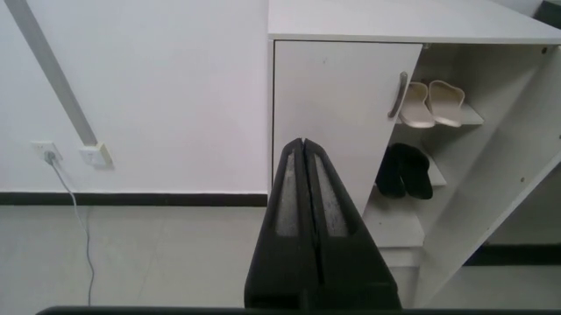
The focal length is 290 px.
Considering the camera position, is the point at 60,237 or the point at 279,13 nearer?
the point at 279,13

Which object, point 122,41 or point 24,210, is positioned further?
point 24,210

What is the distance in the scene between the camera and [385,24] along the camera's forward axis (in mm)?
438

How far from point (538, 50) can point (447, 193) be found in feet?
1.221

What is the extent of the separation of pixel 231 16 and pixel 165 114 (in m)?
0.328

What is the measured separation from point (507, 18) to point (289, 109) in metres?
0.410

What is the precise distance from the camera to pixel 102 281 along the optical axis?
2.828 feet

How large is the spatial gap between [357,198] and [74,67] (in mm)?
754

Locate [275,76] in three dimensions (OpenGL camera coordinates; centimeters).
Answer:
(-0.6, 12.9, -44.2)

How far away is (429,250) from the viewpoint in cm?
83.8

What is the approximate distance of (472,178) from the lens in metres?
0.641

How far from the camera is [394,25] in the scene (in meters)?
0.437

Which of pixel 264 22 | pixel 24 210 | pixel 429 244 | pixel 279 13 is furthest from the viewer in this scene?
pixel 24 210

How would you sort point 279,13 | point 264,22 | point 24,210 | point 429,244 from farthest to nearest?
point 24,210
point 429,244
point 264,22
point 279,13

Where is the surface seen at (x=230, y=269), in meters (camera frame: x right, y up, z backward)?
(-0.154, -0.339, -0.895)

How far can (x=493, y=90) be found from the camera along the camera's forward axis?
588mm

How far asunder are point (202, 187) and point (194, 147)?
0.586ft

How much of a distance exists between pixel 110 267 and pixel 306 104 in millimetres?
823

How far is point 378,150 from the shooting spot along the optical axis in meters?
0.566

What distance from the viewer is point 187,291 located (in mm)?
845

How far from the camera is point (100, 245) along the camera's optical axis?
0.941 meters

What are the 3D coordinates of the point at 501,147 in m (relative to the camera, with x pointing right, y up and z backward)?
(0.444, 0.026, -0.571)
